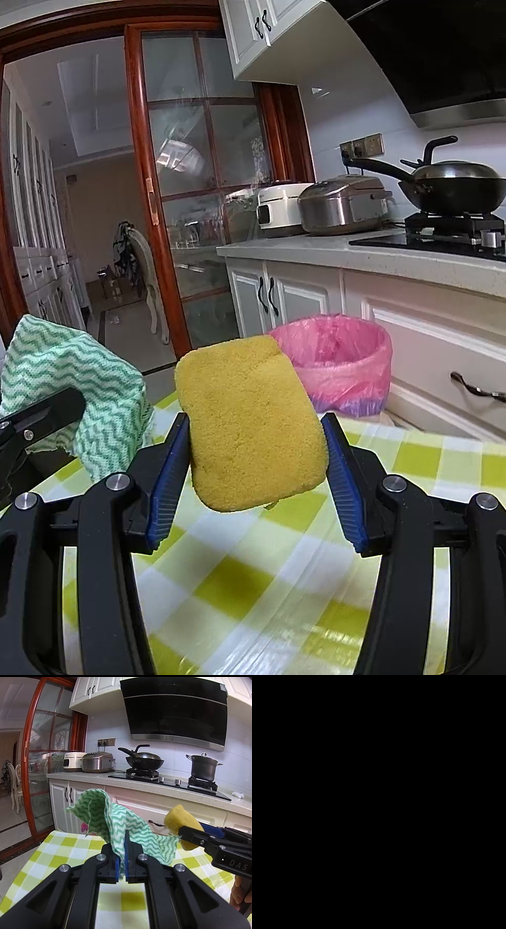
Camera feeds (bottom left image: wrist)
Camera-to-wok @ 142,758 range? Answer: 75.5 cm
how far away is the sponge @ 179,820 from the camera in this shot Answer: 14.8 cm
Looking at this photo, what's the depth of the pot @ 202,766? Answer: 63.3 cm
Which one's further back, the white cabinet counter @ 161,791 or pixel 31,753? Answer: pixel 31,753
